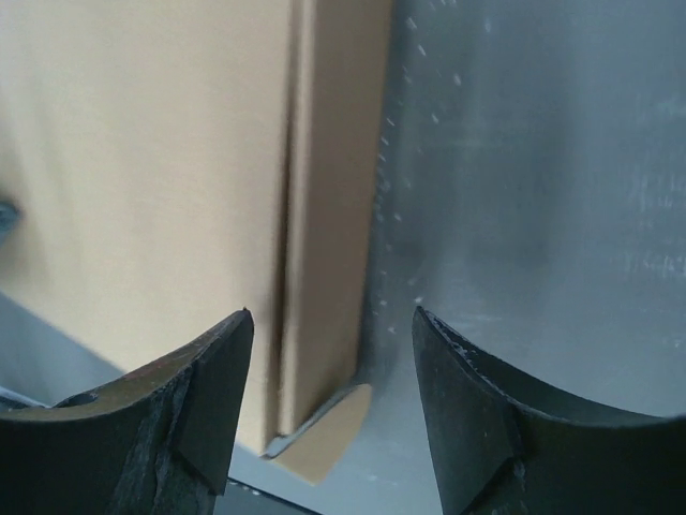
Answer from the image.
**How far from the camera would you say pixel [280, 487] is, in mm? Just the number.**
292

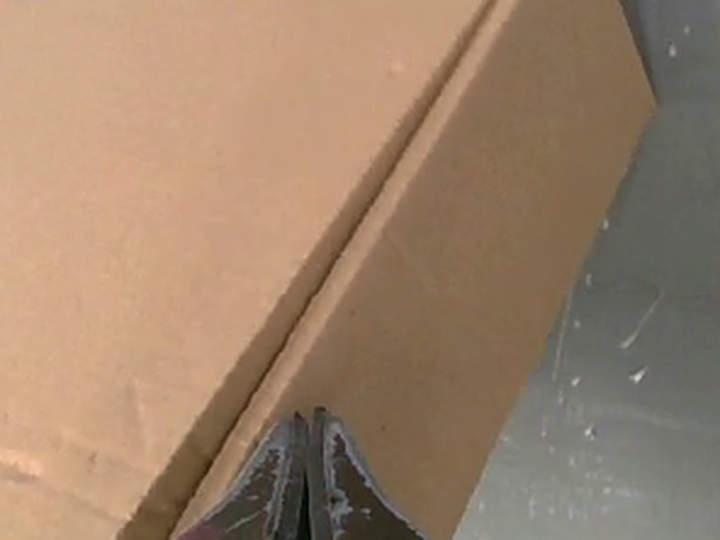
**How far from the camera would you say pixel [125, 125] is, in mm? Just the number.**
219

